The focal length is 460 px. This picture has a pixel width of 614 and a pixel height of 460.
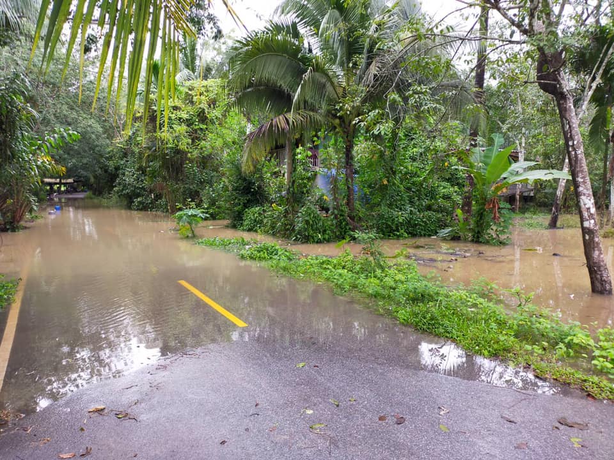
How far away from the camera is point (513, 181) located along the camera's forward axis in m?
12.7

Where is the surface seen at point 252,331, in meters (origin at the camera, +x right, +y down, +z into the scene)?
(-0.70, 1.30, 5.91)

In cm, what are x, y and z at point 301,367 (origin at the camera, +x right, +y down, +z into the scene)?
(-6, 139, 466)

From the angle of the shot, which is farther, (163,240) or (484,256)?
(163,240)

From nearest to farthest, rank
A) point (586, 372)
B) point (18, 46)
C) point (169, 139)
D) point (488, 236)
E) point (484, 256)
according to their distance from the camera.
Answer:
point (586, 372), point (484, 256), point (488, 236), point (18, 46), point (169, 139)

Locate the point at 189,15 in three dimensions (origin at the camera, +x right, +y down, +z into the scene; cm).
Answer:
(-46, -84, 180)

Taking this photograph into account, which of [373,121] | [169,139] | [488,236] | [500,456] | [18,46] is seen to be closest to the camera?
[500,456]

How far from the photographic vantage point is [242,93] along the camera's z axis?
14.7m

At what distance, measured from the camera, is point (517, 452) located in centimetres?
310

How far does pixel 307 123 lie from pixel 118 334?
32.4 feet

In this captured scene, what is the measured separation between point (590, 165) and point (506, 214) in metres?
16.3

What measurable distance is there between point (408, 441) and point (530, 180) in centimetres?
1139

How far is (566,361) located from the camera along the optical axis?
480 cm

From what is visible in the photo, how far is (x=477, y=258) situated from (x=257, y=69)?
316 inches

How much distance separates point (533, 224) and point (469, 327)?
56.4ft

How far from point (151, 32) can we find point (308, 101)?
12.9 m

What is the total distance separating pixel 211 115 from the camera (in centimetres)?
2350

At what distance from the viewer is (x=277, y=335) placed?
5730 mm

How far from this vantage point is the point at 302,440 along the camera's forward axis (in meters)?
3.29

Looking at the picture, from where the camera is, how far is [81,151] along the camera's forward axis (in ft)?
116

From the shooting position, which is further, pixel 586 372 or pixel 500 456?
pixel 586 372

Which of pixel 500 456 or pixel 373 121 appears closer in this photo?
pixel 500 456

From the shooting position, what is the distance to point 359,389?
4125mm
